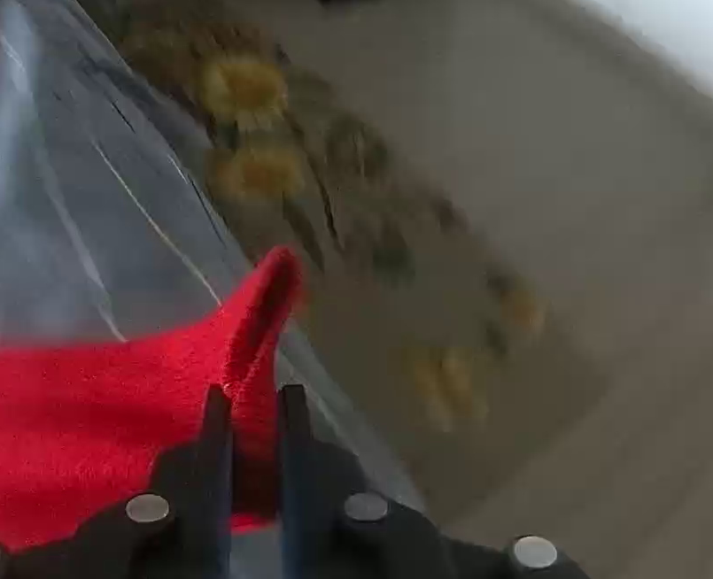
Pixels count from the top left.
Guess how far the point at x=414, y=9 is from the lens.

It's about 1.4 m away.

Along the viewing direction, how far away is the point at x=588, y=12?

I'd estimate 1.4 m.

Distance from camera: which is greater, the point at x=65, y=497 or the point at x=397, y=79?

The point at x=397, y=79, I'd say.

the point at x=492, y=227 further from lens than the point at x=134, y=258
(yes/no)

Yes.

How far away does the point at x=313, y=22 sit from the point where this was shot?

1.3 m, roughly.

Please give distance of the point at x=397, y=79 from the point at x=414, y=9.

Best guess: 0.4 m.

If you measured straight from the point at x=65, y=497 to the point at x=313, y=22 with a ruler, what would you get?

1.4 m

